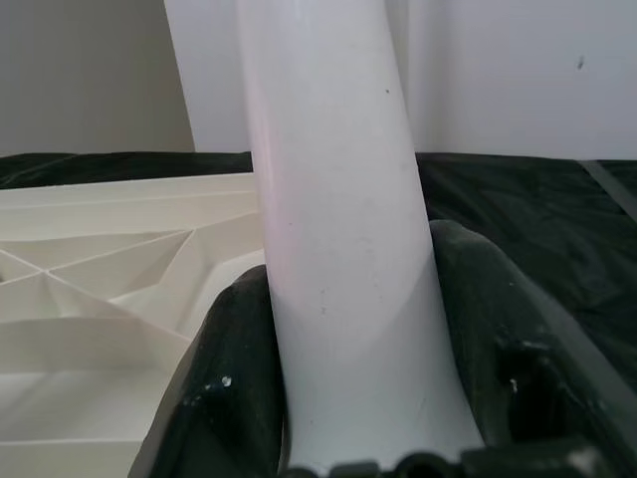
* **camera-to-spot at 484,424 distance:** 6.5cm
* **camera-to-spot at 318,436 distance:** 6.9cm
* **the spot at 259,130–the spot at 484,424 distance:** 6.5cm
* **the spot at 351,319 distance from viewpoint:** 7.0cm
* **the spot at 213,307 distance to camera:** 7.2cm
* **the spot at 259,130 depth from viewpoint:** 7.9cm
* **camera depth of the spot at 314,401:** 7.0cm
